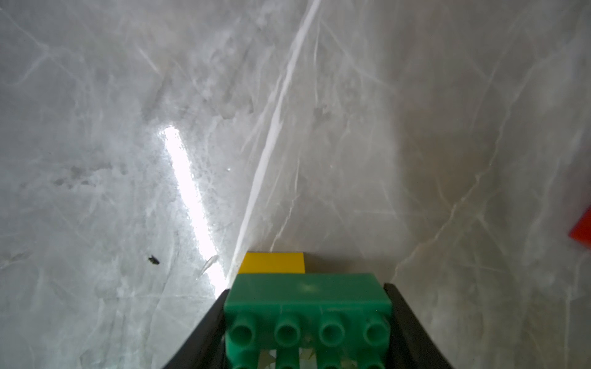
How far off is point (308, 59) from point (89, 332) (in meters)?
0.189

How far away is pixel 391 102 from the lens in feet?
0.334

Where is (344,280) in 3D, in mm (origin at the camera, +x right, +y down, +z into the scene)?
(21, 38, 87)

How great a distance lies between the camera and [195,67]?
9.9 cm

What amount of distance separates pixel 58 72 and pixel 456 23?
189 millimetres

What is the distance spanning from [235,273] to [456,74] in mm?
148

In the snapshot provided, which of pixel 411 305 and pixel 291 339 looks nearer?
pixel 291 339

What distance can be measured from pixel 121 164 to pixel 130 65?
46 millimetres

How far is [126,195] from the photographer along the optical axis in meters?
0.109

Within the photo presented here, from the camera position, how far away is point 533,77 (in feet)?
0.328

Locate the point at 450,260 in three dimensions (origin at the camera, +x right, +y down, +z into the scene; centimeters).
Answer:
(8.7, 4.0, 11.5)

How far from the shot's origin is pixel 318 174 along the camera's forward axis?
107 mm

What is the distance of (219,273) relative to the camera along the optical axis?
11.6 cm

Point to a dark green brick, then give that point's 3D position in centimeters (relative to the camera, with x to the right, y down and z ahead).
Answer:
(307, 308), at (0.5, 4.1, 7.3)

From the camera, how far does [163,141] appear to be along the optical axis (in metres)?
0.104

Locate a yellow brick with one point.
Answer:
(271,262)

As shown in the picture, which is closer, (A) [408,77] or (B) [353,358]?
(B) [353,358]

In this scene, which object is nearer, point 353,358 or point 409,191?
point 353,358

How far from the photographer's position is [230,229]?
0.368 ft
